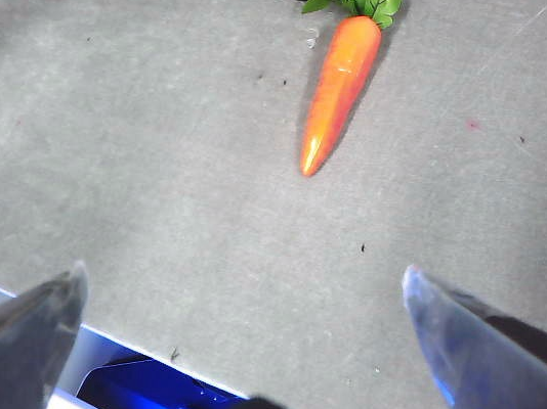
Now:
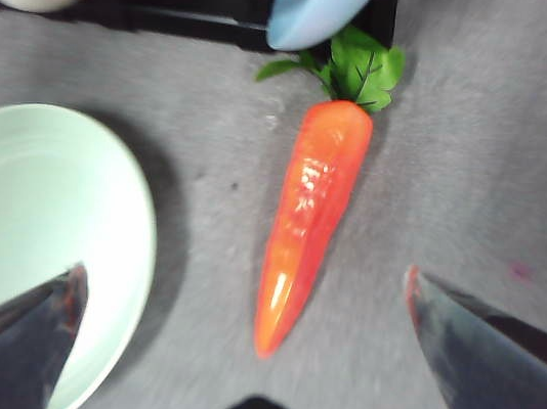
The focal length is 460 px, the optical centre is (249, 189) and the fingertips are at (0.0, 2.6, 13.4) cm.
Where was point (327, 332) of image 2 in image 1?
[347, 164]
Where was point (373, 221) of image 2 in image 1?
[379, 100]
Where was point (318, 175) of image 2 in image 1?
[344, 64]
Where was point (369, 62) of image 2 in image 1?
out of view
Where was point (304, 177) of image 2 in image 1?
[335, 65]
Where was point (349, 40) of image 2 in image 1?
out of view
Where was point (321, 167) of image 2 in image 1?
[346, 58]
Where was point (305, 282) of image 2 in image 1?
[333, 133]
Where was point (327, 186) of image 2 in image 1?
[350, 69]
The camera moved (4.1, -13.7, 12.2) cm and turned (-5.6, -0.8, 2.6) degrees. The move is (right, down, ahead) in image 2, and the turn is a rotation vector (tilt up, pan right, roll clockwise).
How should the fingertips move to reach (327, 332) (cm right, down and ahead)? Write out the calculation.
Match in image 1: (347, 164)
Lens distortion: small
Corrected for the turn = (347, 164) rotated by (5.6, 0.8, -2.6) degrees = (353, 114)
Shift in y = 114 - 332 = -218 px
Pixels from centre = 114 - 189 = -75 px
Depth = (focal length × move down - pixels from centre × move ahead) / shift = (460 × (-13.7) - (-75) × 12.2) / (-218) = (-6302 - (-915)) / (-218) = -5387 / (-218) = 24.7 cm
Right of the camera = (x - centre x) × depth / focal length = (327 - 249) × 24.7 / 460 = 4.2 cm
Down from the camera = (y - centre y) × depth / focal length = (332 - 189) × 24.7 / 460 = 7.7 cm
Offset = (right, down, depth) - fingertips = (4.2, 7.7, 24.7) - (0.0, 2.6, 13.4) = (4.2, 5.1, 11.3) cm
Between the fingers? no
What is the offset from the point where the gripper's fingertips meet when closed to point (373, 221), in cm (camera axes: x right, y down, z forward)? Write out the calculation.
Match in image 1: (379, 100)
Lens distortion: small
Corrected for the turn = (379, 100) rotated by (5.6, 0.8, -2.6) degrees = (384, 46)
Shift in y = 46 - 221 = -175 px
Pixels from centre = 46 - 189 = -143 px
Depth = (focal length × move down - pixels from centre × move ahead) / shift = (460 × (-13.7) - (-143) × 12.2) / (-175) = (-6302 - (-1744.6)) / (-175) = -4557.4 / (-175) = 26.0 cm
Right of the camera = (x - centre x) × depth / focal length = (373 - 249) × 26.0 / 460 = 7.0 cm
Down from the camera = (y - centre y) × depth / focal length = (221 - 189) × 26.0 / 460 = 1.8 cm
Offset = (right, down, depth) - fingertips = (7.0, 1.8, 26.0) - (0.0, 2.6, 13.4) = (7.0, -0.8, 12.6) cm
Between the fingers? no
